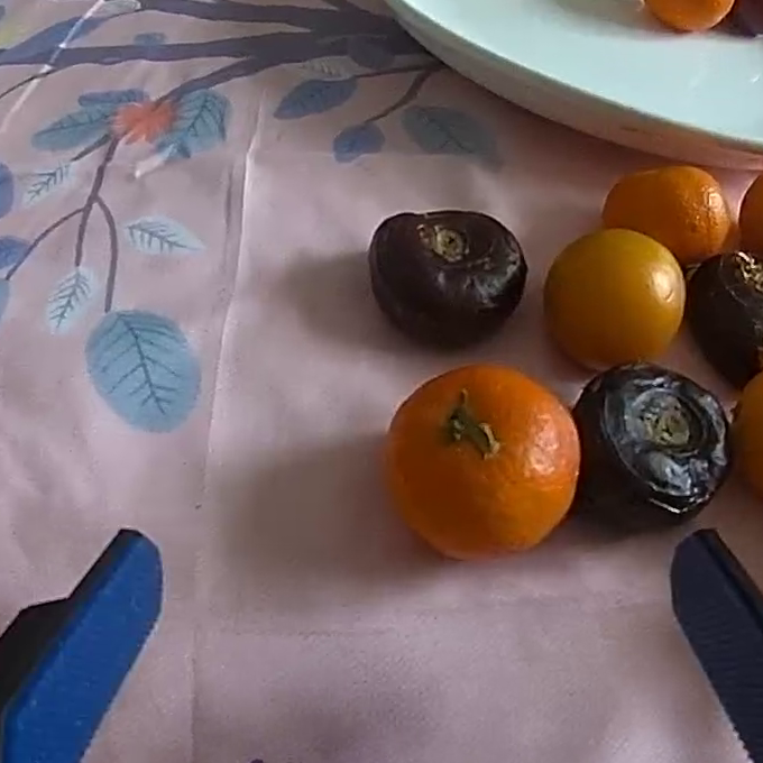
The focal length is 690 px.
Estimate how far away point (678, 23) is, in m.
0.281
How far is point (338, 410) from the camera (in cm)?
16.4
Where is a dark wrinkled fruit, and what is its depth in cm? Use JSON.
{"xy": [647, 424], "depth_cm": 14.7}
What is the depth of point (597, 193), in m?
0.217
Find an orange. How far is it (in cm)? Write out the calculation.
Location: (485, 454)
Endpoints: (385, 462), (579, 462)
Size in pixels = 579 − 385 = 194 px
Physical size ≈ 3.8 cm
Distance = focal length × physical size / size in pixels = 690 × 3.8 / 194 = 13.5 cm
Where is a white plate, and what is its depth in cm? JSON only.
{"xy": [548, 24], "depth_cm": 27.9}
